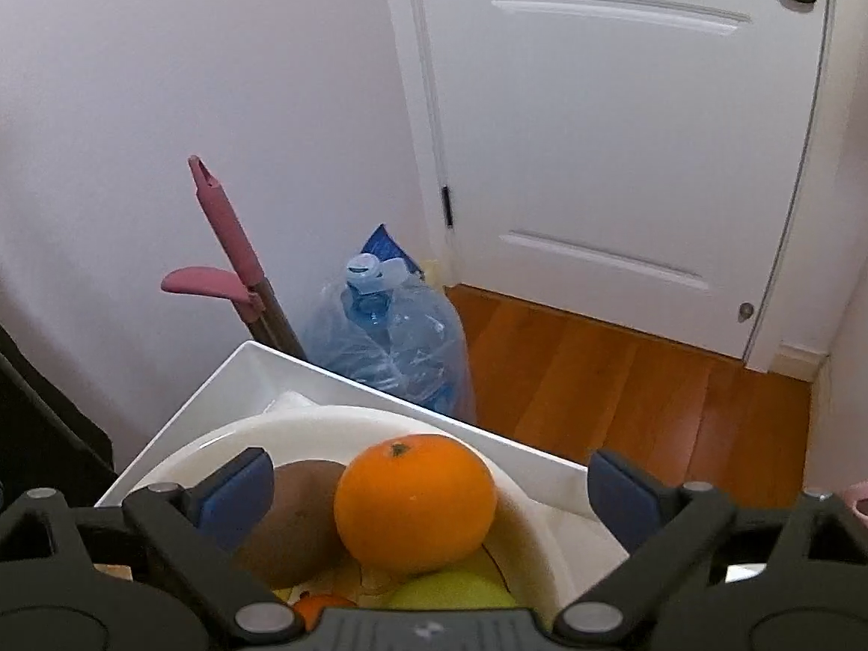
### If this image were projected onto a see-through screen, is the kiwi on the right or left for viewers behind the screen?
right

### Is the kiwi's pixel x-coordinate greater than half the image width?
no

